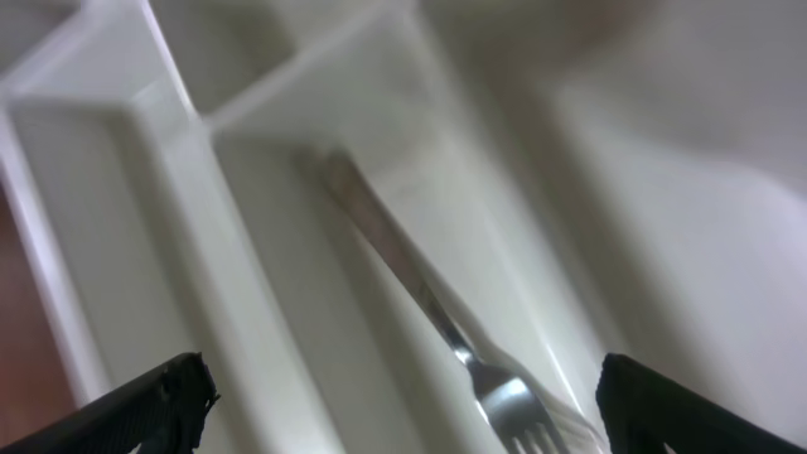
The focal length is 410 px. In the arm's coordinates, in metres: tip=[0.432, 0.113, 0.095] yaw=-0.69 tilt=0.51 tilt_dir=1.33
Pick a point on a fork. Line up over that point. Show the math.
Fork: at (511, 405)
Where the gripper would land: (451, 306)
Error right in the picture ~ 0.026 m
Error up in the picture ~ -0.043 m
Picture right, in the arm's axes = (cos(yaw), sin(yaw)) = (cos(-0.69), sin(-0.69)) = (0.771, -0.637)
Picture up, in the arm's axes = (-sin(yaw), cos(yaw)) = (0.637, 0.771)
Move = error right * picture right + error up * picture up = 0.026 * (0.771, -0.637) + (-0.043) * (0.637, 0.771) = (-0.007, -0.050) m
Goal = tip + move = (0.432, 0.113) + (-0.007, -0.050) = (0.425, 0.063) m
Length of the move = sqrt((-0.007)**2 + (-0.050)**2) = 0.050 m
Lined up before the move (within 0.02 m)? 0.050 >= 0.02, so no
